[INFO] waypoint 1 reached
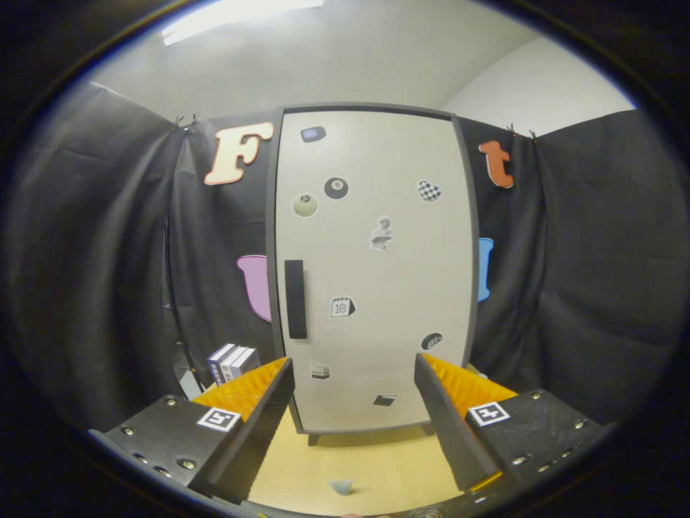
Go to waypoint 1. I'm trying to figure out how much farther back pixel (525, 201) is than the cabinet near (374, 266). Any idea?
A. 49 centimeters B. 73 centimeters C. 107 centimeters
A
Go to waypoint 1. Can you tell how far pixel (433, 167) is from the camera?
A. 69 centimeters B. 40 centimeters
B
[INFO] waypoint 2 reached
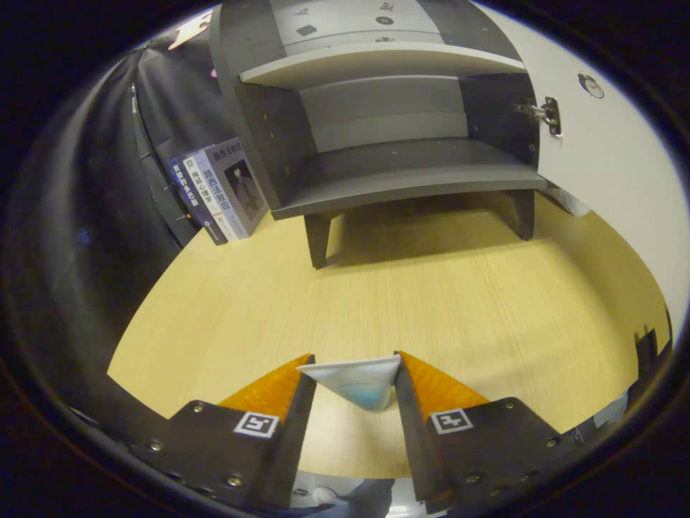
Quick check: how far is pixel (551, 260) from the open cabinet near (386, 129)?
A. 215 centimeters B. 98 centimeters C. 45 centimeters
C
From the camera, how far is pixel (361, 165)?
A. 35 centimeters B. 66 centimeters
A
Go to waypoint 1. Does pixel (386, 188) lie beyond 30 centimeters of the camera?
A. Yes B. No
A
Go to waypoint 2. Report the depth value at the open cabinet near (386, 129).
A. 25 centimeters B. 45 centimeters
B
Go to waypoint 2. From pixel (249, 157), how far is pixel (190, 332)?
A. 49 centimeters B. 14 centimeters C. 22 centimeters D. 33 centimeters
D
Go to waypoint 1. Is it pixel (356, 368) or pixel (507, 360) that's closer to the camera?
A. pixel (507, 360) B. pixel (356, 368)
B
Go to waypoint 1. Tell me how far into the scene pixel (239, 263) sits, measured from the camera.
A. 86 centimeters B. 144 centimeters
A
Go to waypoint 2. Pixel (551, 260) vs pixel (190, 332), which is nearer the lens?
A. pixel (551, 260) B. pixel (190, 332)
A
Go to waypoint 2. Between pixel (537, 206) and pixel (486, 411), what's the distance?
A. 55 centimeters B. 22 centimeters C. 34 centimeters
A
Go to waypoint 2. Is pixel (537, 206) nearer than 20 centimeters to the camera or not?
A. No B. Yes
A
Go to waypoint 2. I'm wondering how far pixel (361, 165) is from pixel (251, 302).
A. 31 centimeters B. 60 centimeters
A
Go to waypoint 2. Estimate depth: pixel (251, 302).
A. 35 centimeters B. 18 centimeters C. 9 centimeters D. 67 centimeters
A
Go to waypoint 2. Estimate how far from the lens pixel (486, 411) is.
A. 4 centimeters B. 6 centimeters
B
